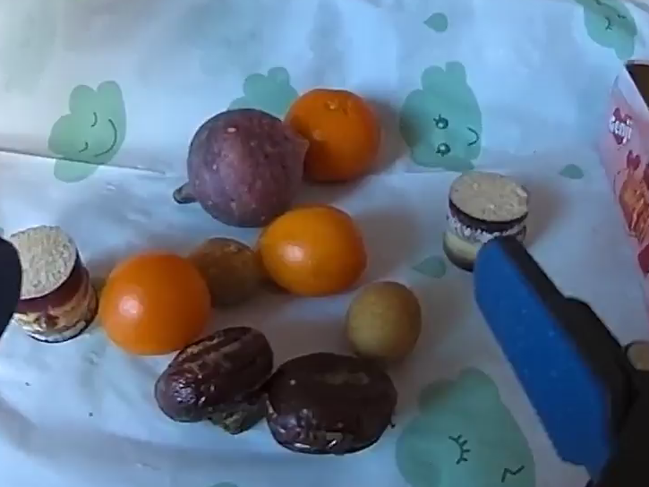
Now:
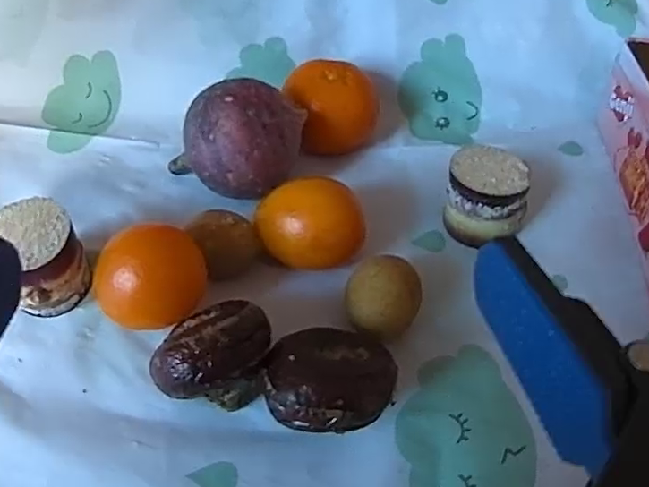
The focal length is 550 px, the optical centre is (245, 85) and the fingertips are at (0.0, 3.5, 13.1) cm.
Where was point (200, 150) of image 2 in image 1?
[203, 180]
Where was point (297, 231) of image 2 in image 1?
[299, 259]
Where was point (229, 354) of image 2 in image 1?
[231, 378]
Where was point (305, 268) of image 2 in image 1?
[307, 294]
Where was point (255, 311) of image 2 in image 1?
[257, 337]
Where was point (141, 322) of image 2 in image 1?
[146, 348]
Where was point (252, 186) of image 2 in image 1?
[255, 215]
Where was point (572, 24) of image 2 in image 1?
[571, 48]
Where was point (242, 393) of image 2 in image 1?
[244, 416]
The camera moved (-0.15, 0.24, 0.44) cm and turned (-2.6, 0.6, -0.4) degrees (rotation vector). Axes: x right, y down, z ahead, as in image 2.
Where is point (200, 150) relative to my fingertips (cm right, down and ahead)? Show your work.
Match in image 1: (203, 180)
Lens distortion: small
Without the rotation = (203, 180) rotated by (2.6, -0.6, 0.4) degrees = (197, 154)
Parallax in y = 154 − 150 = 4 px, too small to triangulate
Depth by eye ≈ 21.1 cm
Right of the camera = (x − centre x) × depth / focal length = (200 − 245) × 21.1 / 550 = -1.7 cm
Down from the camera = (y − centre y) × depth / focal length = (150 − 85) × 21.1 / 550 = 2.5 cm
Offset = (right, down, depth) − fingertips = (-1.7, 2.5, 21.1) − (0.0, 3.5, 13.1) = (-1.7, -1.0, 8.0) cm
Would the fingertips close on that exact spot? no
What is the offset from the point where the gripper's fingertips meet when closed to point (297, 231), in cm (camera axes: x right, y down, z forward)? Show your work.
Match in image 1: (299, 259)
Lens distortion: small
Without the rotation = (299, 259) rotated by (2.6, -0.6, 0.4) degrees = (291, 232)
Parallax in x = 291 − 297 = -6 px, too small to triangulate
Depth by eye ≈ 18.6 cm
Right of the camera ≈ 1.8 cm
Down from the camera ≈ 5.1 cm
Offset = (right, down, depth) − fingertips = (1.8, 5.1, 18.6) − (0.0, 3.5, 13.1) = (1.8, 1.6, 5.5) cm
Would the fingertips close on that exact spot? no
